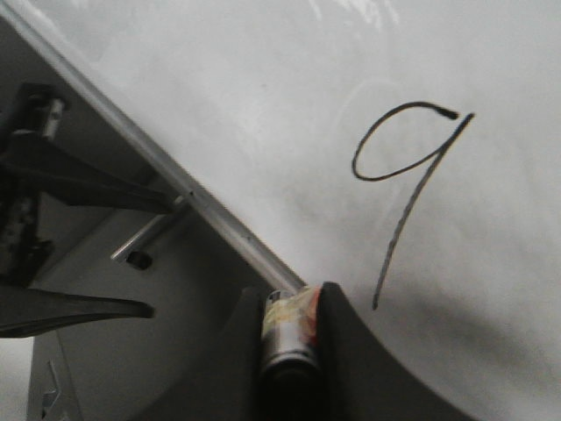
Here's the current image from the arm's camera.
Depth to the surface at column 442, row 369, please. 0.215 meters.
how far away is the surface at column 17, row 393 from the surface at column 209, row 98 0.380 meters.
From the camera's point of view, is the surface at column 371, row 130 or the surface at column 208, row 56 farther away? The surface at column 208, row 56.
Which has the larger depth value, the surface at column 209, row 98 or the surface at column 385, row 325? The surface at column 209, row 98.
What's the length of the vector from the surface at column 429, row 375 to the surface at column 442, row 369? 0.009 meters.
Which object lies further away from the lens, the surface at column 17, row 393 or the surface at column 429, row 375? The surface at column 17, row 393.
